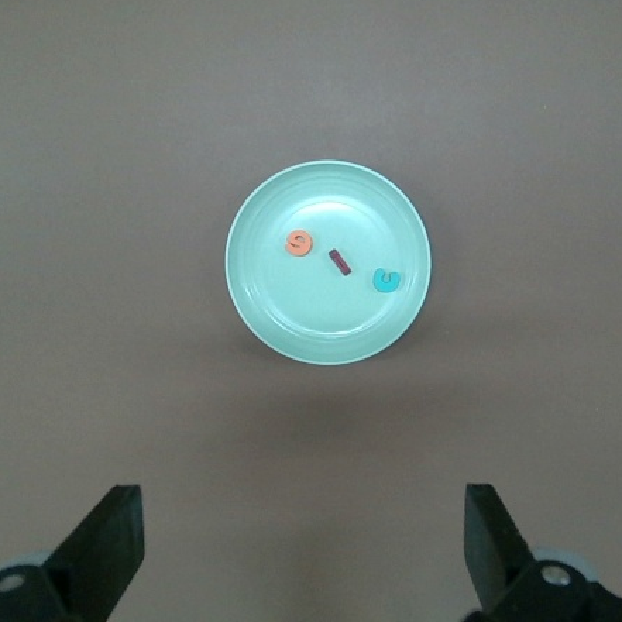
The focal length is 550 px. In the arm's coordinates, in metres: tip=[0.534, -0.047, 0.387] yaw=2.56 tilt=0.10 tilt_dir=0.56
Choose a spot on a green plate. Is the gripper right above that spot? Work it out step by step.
Green plate: pixel (329, 326)
Going straight down, the gripper lands at: (345, 282)
Offset right in the picture ≈ -0.017 m
Offset up in the picture ≈ -0.045 m
Picture right, in the arm's axes = (cos(yaw), sin(yaw)) = (cos(2.56), sin(2.56)) = (-0.836, 0.549)
Picture up, in the arm's axes = (-sin(yaw), cos(yaw)) = (-0.549, -0.836)
Move = offset right × picture right + offset up × picture up = -0.017 × (-0.836, 0.549) + (-0.045) × (-0.549, -0.836) = (0.039, 0.028) m
New position = tip + move = (0.534, -0.047) + (0.039, 0.028) = (0.573, -0.019) m
Length of the move = √(0.039² + 0.028²) = 0.048 m
Lined up (within 0.02 m)? 0.048 ≥ 0.02, so no
